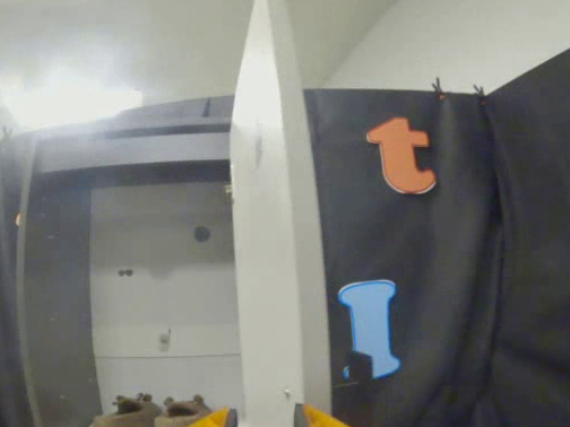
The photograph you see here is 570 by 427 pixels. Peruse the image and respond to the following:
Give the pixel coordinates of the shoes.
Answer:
[146,417]

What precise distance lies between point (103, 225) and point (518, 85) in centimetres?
122.4

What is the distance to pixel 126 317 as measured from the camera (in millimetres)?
734

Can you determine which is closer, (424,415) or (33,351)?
(33,351)

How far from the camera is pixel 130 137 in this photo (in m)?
0.576

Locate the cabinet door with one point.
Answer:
[273, 296]

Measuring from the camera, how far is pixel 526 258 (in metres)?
0.838

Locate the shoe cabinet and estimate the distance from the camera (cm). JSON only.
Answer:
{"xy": [152, 296], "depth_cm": 76.2}

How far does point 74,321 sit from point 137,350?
0.173m

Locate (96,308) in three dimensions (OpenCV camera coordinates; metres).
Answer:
(-0.421, 0.233, 0.725)

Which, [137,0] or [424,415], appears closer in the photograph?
[424,415]

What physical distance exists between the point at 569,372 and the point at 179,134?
1.027m

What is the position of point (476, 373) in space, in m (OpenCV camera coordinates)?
(0.548, 0.489, 0.846)

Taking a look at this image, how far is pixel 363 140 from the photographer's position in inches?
41.41

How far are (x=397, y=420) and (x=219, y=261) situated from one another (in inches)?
26.81

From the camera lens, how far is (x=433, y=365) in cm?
84.0

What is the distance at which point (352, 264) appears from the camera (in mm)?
944

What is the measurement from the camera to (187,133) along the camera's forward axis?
0.597m

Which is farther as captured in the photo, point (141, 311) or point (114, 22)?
point (114, 22)

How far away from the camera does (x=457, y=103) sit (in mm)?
1069
